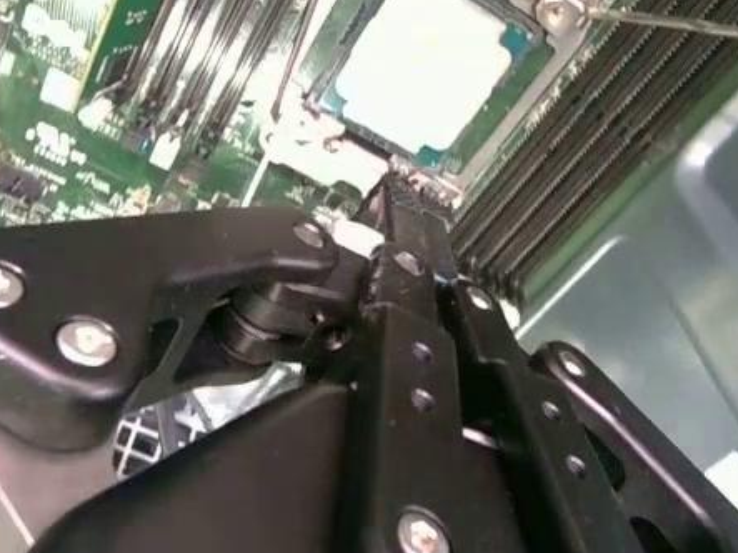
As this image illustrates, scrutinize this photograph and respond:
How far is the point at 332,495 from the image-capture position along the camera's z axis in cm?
7.1

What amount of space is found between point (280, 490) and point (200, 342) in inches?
1.72

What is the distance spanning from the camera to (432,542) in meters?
0.063

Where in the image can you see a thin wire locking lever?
(690, 24)

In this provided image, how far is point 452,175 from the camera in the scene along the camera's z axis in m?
0.228

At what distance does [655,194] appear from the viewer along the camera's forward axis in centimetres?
22.7

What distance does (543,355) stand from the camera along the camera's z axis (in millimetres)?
121

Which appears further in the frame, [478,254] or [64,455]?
[478,254]

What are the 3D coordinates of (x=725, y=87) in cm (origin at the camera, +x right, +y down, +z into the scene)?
(11.4, -6.0, 21.0)

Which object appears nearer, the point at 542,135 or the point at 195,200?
the point at 542,135

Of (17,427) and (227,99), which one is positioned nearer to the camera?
(17,427)

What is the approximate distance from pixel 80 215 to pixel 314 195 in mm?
87

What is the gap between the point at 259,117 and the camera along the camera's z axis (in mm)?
217

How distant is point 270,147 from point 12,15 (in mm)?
88

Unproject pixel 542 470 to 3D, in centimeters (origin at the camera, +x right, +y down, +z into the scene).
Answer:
(2.1, 2.4, 8.2)

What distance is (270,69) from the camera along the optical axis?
206 millimetres

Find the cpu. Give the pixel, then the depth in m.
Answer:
(433, 60), 0.196 m

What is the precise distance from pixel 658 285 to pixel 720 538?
5.06 inches

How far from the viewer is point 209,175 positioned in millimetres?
231
